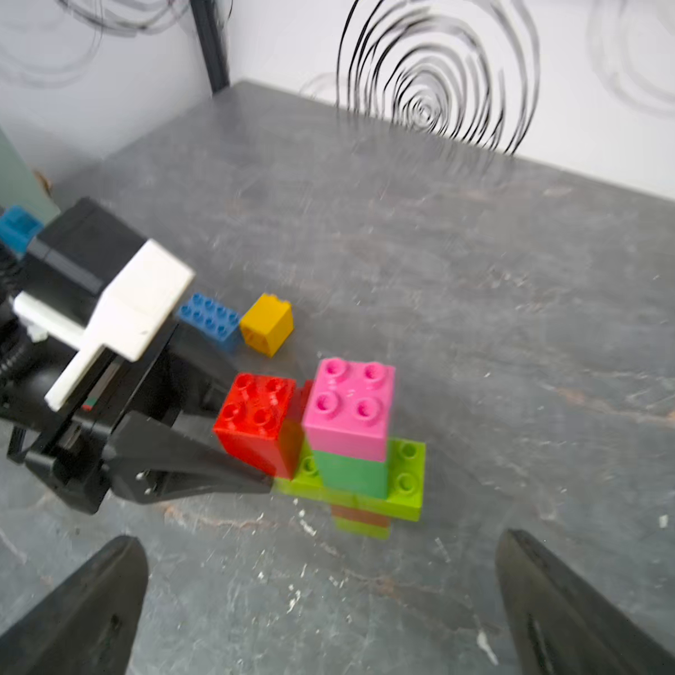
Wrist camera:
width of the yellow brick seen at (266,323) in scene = 43 mm
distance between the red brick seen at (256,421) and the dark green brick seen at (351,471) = 48 mm
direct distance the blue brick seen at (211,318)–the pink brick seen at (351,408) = 242 mm
